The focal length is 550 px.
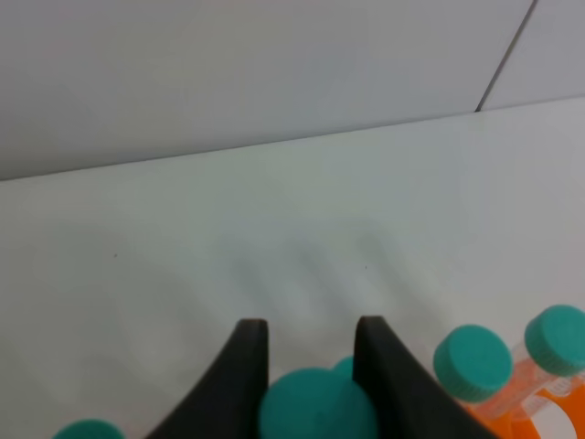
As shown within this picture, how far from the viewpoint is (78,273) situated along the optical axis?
0.942 feet

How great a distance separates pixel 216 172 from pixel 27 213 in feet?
0.354

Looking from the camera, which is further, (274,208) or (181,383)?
(274,208)

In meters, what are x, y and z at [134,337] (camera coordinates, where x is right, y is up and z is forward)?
(-0.077, -0.059, 0.272)

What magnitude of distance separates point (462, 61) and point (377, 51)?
0.071 m

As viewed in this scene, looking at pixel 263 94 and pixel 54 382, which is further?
pixel 263 94

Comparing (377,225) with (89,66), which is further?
(377,225)

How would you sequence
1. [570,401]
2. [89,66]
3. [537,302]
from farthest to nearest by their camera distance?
[537,302] → [89,66] → [570,401]

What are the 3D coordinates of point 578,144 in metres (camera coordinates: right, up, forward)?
(0.214, 0.054, 0.420)

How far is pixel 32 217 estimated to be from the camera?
302 millimetres

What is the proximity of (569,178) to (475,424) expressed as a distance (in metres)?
0.363

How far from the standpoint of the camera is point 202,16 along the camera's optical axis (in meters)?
0.278

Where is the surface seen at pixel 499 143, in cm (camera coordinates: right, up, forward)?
(15.1, 5.3, 40.8)

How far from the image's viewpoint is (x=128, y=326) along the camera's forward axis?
0.901ft

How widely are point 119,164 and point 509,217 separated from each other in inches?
9.84

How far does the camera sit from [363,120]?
390 millimetres

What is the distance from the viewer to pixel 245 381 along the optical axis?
0.092 meters

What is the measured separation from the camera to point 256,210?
1.096 ft

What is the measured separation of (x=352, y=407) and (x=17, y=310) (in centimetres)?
22.1

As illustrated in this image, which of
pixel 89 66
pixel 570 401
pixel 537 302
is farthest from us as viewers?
pixel 537 302

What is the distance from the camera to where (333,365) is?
0.281 meters

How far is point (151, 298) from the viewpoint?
286 millimetres

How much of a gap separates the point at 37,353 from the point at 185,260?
0.275 ft
